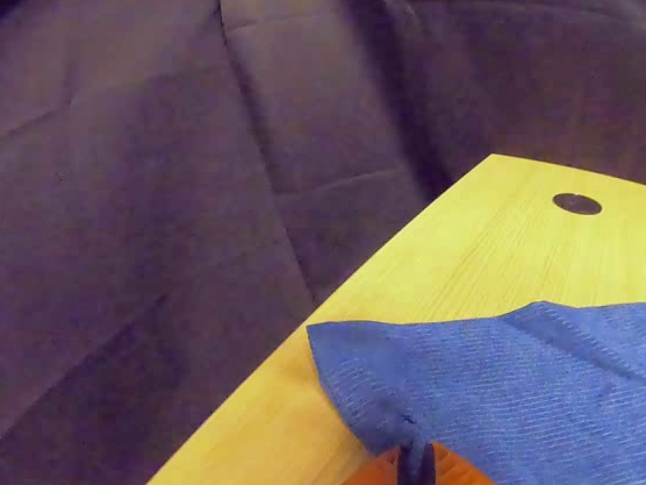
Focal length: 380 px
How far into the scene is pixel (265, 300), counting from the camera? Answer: 0.603 meters
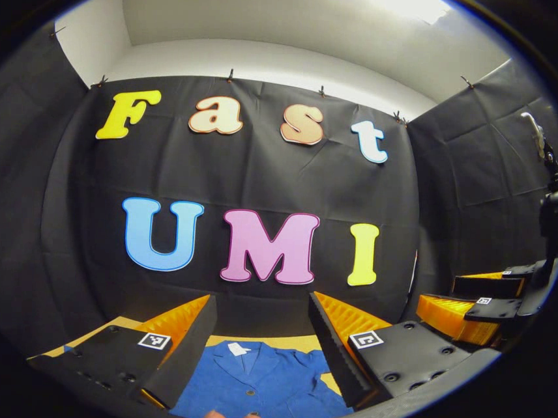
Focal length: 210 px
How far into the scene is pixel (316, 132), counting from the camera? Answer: 0.878 meters
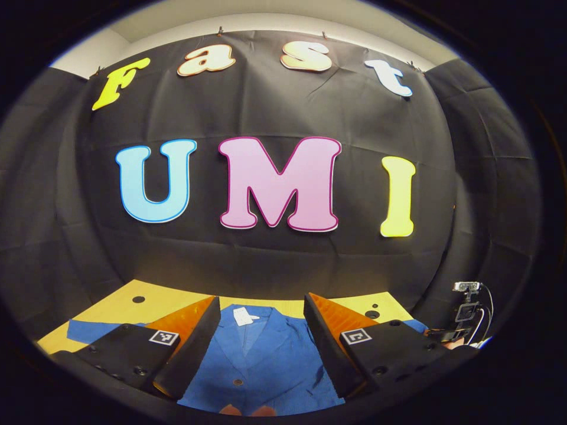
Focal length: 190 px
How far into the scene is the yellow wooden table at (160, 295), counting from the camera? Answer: 0.560 meters
